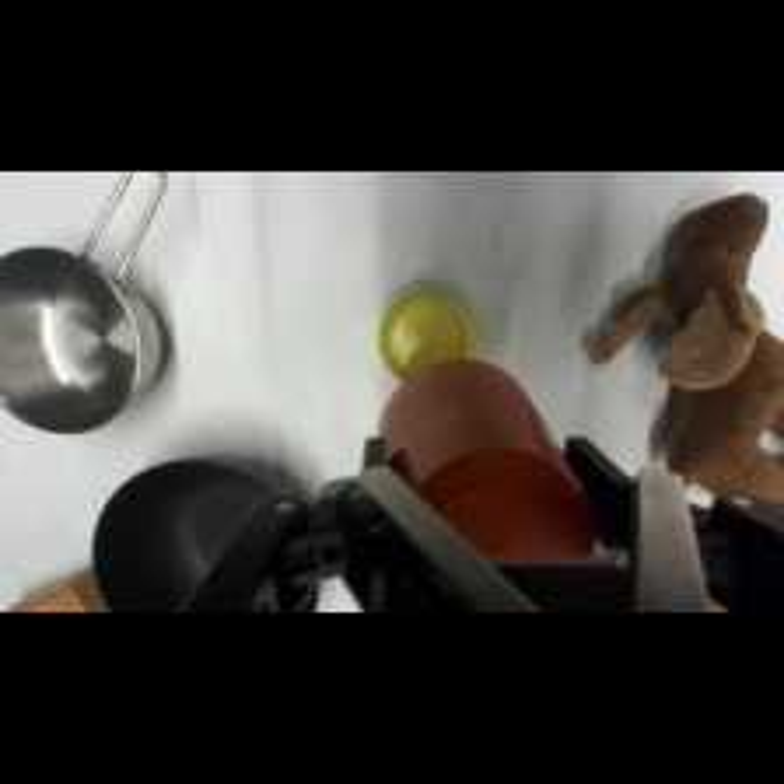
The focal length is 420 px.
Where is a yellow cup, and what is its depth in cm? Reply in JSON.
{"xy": [428, 330], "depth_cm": 24.6}
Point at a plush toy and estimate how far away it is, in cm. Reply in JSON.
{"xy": [701, 334], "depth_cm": 25.5}
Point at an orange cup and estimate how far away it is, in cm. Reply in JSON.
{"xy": [491, 463], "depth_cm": 11.6}
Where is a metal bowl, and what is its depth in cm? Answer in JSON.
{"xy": [71, 337], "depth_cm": 35.2}
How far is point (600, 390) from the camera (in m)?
0.33
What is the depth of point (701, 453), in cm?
27.9
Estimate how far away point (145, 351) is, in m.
0.31
